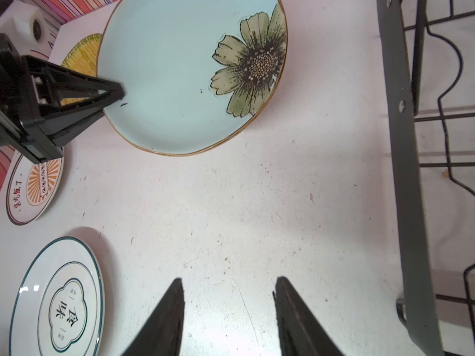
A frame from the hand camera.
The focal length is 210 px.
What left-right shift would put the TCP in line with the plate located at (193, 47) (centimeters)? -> 4.2cm to the left.
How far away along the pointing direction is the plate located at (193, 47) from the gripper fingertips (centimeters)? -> About 18.3cm.
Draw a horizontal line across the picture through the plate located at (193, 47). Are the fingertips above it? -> No.
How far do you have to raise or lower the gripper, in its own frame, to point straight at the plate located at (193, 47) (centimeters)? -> 9.7cm up.
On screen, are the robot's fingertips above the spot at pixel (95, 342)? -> Yes.
